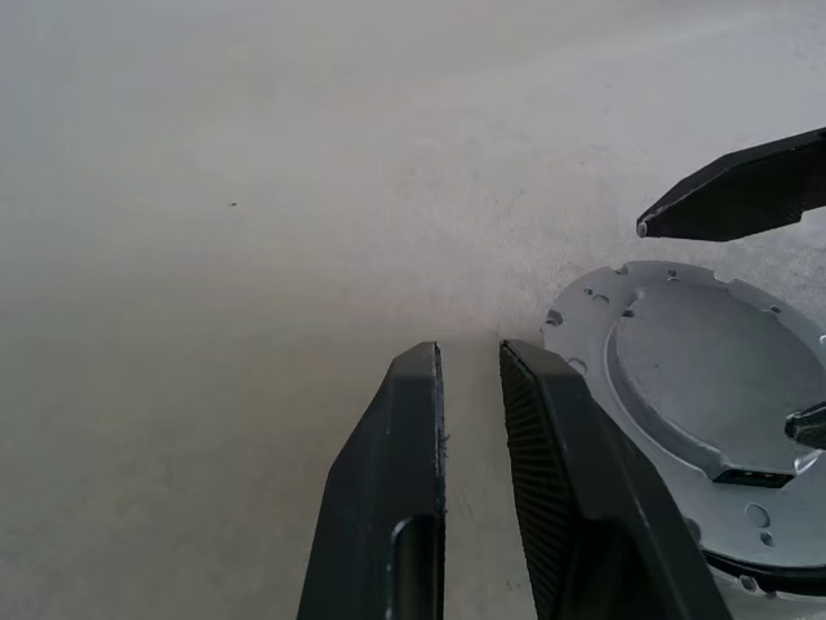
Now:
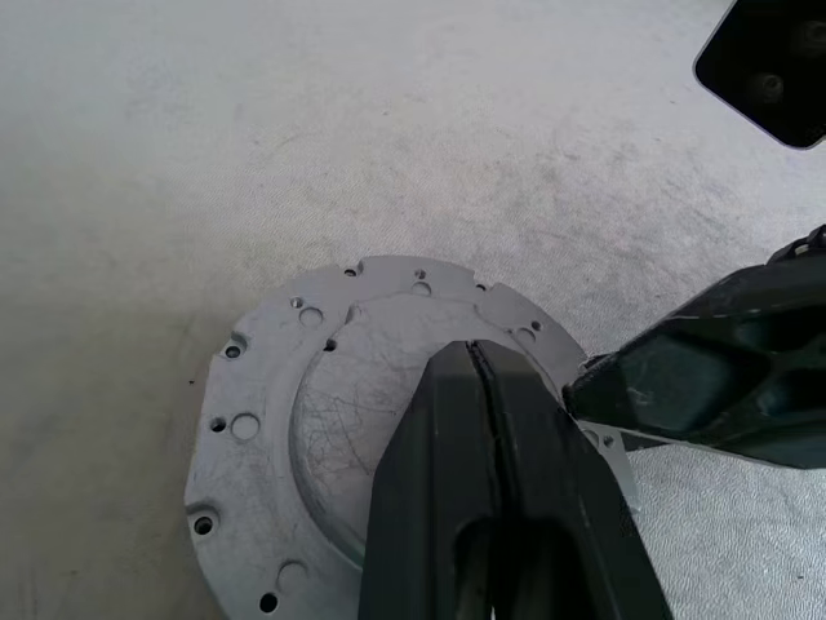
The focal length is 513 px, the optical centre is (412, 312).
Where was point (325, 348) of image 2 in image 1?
moved
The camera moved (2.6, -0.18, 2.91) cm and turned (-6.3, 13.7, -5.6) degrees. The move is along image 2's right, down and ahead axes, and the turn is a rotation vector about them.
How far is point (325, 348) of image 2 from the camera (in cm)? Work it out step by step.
Match in image 1: it moved, so can't triangulate
Estimated depth ≈ 10.3 cm
